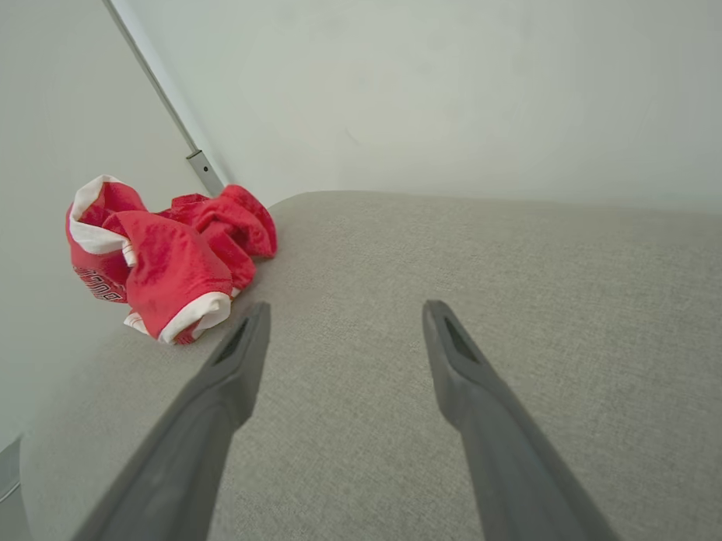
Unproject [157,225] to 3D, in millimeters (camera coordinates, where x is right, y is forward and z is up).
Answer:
(-178, 329, 40)

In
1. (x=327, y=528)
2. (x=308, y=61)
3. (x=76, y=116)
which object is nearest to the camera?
(x=327, y=528)

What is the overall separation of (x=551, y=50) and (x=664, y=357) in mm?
345

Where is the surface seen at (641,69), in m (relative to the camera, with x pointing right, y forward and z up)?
(0.270, 0.358, 0.194)

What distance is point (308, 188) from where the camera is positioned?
83.1cm

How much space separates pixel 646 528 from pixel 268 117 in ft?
2.63

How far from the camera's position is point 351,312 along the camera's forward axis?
0.30 meters

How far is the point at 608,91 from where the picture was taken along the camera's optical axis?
387 millimetres

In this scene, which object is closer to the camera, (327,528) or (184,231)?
(327,528)

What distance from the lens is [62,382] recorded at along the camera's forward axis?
413mm

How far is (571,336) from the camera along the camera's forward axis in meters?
0.22

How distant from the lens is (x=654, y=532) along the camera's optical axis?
0.14 m

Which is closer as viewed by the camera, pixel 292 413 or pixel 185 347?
pixel 292 413

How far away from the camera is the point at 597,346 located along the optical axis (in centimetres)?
21.1

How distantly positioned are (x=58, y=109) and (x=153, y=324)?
710 millimetres

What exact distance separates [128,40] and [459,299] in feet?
3.15

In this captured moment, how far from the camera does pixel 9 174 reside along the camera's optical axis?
709mm

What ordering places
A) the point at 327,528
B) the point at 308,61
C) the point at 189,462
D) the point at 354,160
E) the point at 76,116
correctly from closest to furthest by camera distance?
the point at 189,462 < the point at 327,528 < the point at 308,61 < the point at 354,160 < the point at 76,116

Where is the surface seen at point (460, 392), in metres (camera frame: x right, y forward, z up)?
(0.021, 0.079, -0.026)

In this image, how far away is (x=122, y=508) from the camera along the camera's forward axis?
0.174ft

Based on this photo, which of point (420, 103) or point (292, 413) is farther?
point (420, 103)

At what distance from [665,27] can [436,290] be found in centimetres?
32.0

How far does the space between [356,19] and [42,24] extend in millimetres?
660
